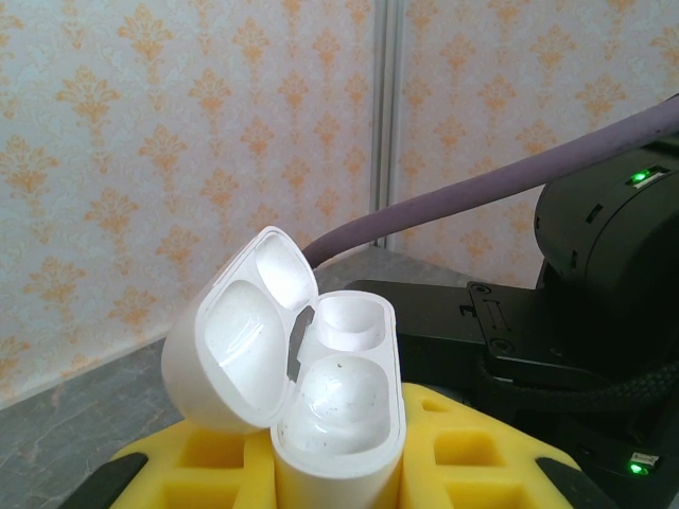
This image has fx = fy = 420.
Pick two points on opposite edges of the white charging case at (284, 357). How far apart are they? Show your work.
True span ≈ 3.9 cm
Opposite edges: (207, 286), (398, 463)
Apparent span = √((398 − 207)² + (463 − 286)²) = 260 px
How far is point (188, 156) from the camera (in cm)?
52.5
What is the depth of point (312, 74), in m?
0.641
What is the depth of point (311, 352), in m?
0.083
